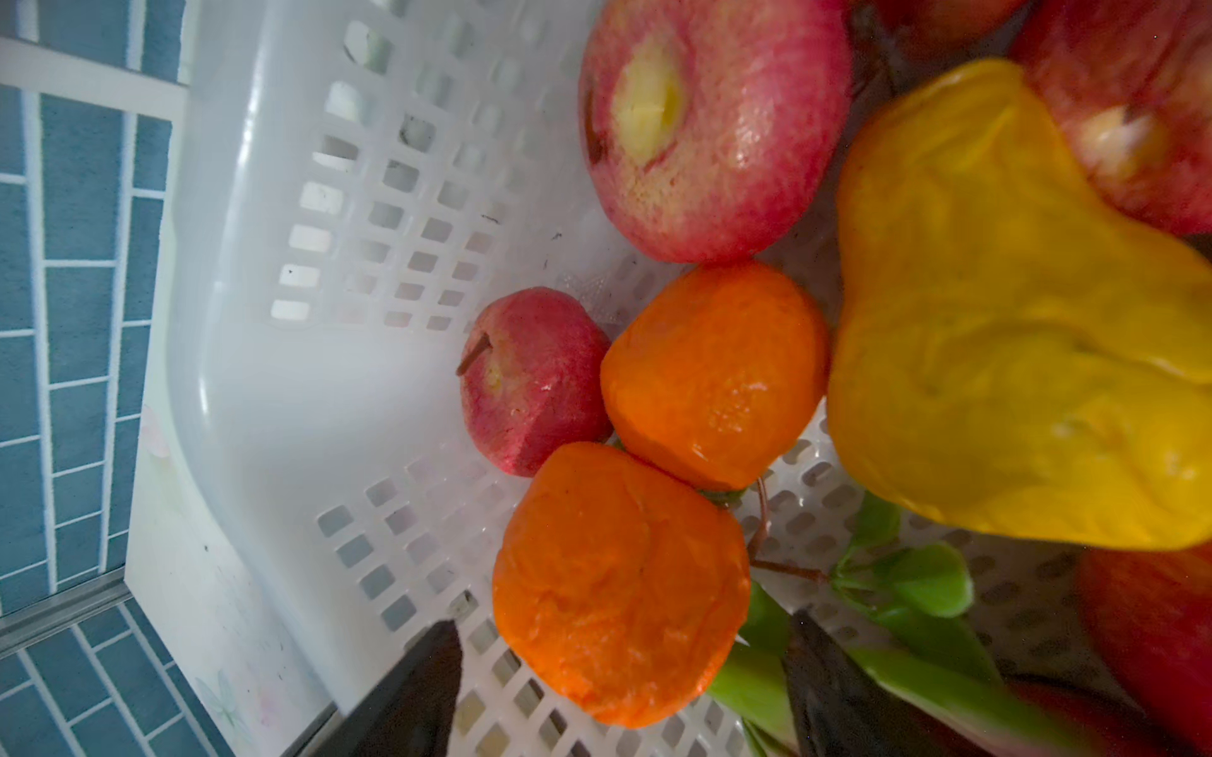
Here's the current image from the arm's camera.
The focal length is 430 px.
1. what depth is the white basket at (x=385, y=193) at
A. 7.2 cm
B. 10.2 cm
B.
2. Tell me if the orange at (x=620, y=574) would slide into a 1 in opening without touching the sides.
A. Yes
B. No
B.
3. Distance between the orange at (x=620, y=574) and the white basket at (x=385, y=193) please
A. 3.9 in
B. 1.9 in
A.
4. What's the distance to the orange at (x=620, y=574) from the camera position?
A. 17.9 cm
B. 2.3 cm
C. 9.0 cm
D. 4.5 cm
C.
